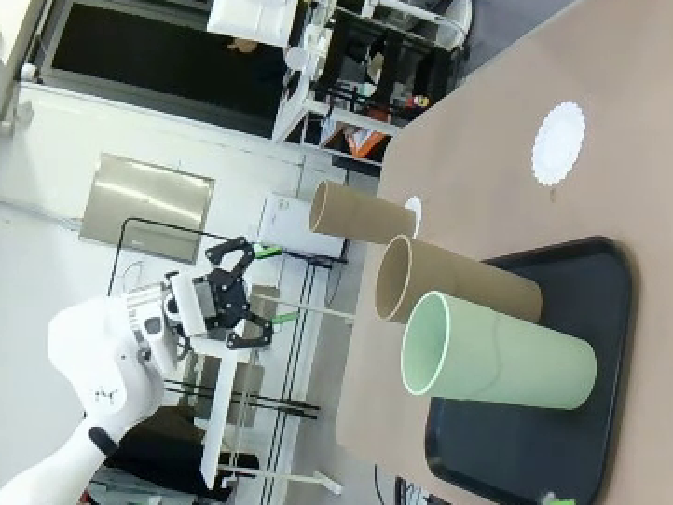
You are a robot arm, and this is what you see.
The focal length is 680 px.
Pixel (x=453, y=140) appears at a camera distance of 100.0 centimeters.
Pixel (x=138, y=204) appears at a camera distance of 436.0 centimeters.
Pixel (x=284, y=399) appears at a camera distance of 418.9 centimeters.
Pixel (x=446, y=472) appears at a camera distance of 75.9 centimeters.
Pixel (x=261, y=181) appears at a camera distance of 461.9 centimeters.
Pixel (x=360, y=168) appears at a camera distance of 459.4 centimeters.
